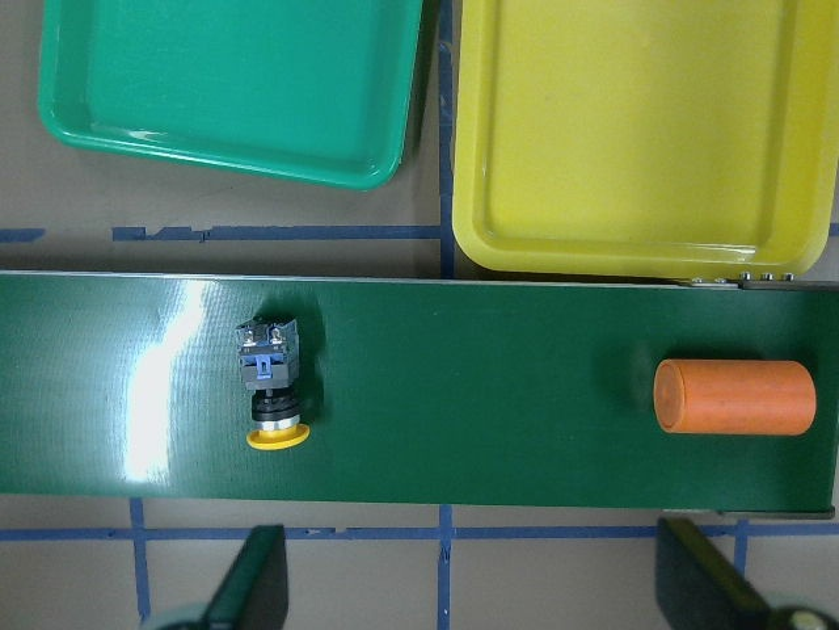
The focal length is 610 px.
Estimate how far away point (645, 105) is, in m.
0.438
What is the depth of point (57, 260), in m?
0.456
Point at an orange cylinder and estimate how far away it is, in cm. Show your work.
Position in the image: (703, 397)
Edges: (734, 434), (736, 360)
Size in the image = √((736 - 734)² + (434 - 360)²) = 74 px
Actual size ≈ 4.5 cm
Depth = focal length · actual size / size in the image = 610 · 4.5 / 74 = 37.1 cm
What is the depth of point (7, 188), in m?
0.448
